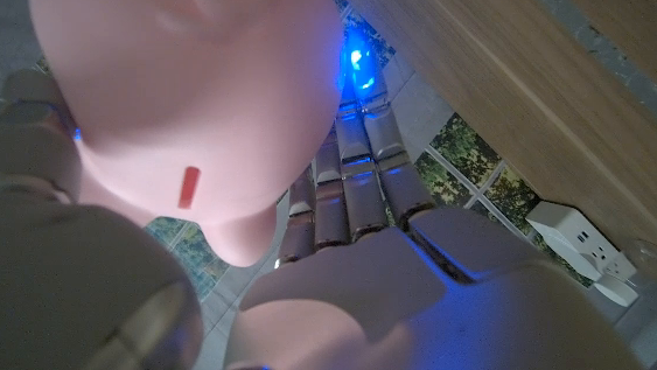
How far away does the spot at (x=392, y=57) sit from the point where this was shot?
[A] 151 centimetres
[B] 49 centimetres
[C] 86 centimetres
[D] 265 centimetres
B

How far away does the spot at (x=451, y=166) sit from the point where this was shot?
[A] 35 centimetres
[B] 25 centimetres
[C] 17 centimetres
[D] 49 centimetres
D

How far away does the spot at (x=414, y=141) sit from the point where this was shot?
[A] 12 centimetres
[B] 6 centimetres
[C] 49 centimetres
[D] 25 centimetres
C

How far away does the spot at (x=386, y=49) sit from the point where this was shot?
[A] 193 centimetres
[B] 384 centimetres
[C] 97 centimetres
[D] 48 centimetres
D

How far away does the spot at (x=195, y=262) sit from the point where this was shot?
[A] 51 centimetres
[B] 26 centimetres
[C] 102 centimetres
A

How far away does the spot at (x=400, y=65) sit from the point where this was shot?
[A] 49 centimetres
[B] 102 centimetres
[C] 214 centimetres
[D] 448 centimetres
A

